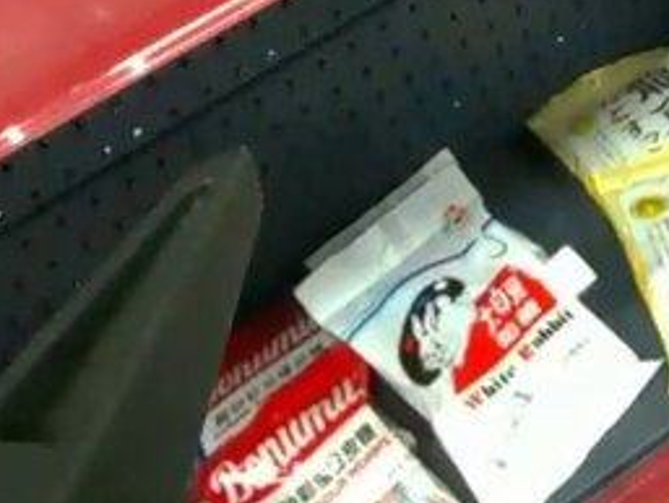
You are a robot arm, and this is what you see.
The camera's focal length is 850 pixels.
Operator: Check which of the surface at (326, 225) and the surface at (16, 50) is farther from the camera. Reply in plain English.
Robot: The surface at (326, 225) is further.
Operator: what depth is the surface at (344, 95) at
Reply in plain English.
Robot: Estimated at 61.5 centimeters.
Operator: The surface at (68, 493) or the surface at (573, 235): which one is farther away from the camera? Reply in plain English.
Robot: The surface at (573, 235) is farther.
